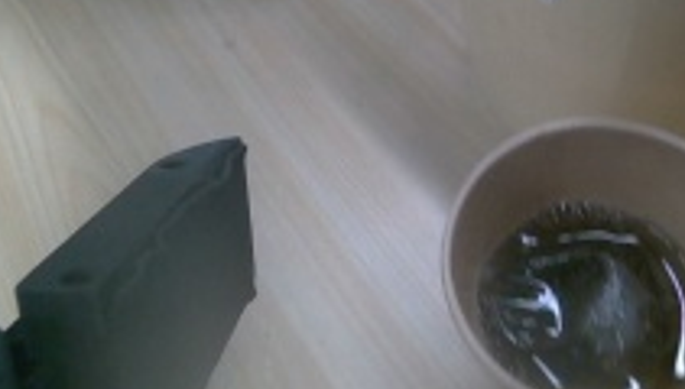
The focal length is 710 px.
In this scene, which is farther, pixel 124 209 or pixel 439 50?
pixel 439 50

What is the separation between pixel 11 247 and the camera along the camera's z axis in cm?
29.2

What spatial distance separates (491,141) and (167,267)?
0.21m

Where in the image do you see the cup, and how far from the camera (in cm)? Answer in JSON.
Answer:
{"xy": [611, 273], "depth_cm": 18.8}

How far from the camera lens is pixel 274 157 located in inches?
11.26

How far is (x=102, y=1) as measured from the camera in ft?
1.15

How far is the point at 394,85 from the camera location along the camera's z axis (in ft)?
0.95

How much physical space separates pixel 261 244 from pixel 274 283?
1.7 centimetres

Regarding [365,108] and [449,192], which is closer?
[449,192]

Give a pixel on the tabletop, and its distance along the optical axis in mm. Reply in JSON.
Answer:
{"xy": [306, 170], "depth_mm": 280}

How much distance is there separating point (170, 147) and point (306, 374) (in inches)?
4.44

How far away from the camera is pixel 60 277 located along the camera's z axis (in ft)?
0.23

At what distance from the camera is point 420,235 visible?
25.7 centimetres

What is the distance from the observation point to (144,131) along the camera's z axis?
0.31 m

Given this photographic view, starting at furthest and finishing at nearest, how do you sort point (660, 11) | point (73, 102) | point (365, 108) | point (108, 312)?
point (73, 102), point (365, 108), point (660, 11), point (108, 312)

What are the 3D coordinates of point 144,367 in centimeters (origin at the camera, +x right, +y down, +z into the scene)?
(-1.9, 1.7, 7.5)

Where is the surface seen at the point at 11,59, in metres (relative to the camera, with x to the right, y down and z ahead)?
(-0.148, -0.062, 0.342)

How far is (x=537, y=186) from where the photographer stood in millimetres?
188
